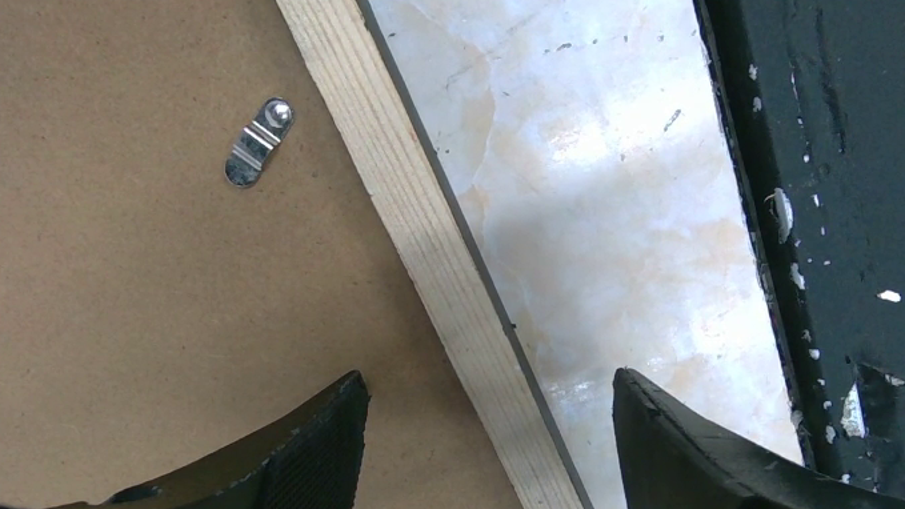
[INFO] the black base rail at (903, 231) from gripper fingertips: 114 mm.
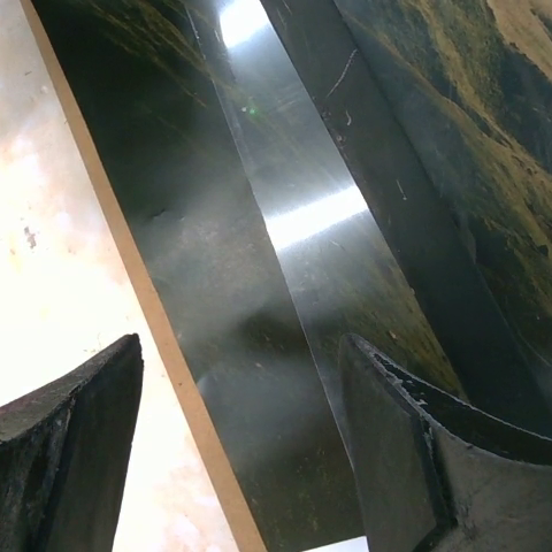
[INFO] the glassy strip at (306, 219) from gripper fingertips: 47 mm.
